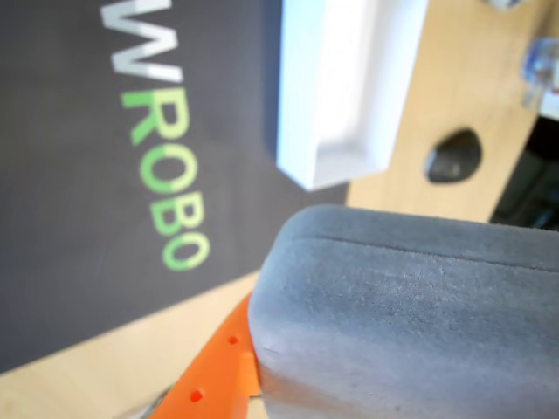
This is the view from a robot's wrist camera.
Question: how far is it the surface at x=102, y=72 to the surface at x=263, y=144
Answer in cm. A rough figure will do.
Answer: Close to 14 cm.

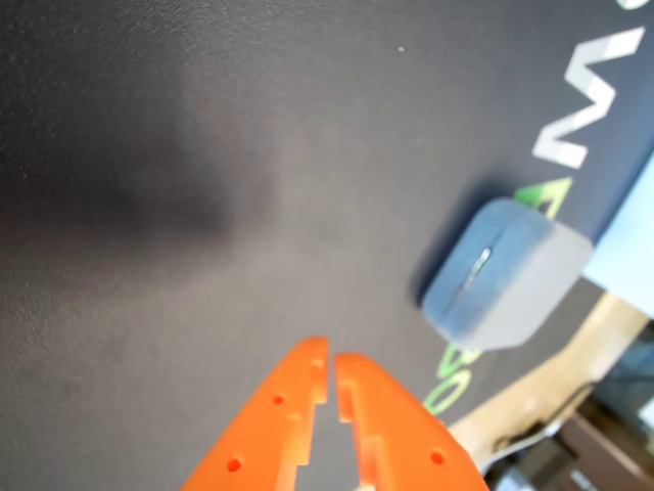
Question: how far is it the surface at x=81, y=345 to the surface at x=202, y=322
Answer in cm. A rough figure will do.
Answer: Close to 5 cm.

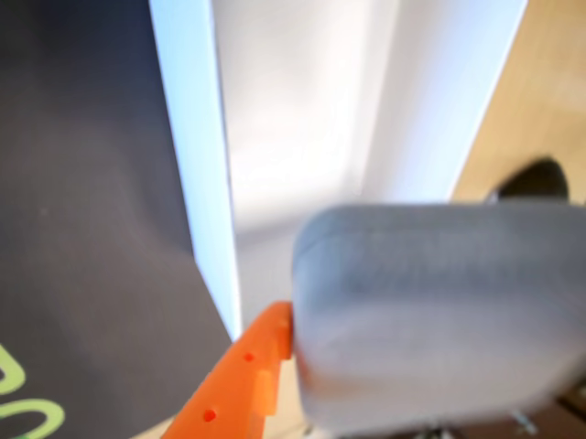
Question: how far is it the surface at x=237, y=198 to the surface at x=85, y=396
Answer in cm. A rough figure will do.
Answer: Close to 28 cm.

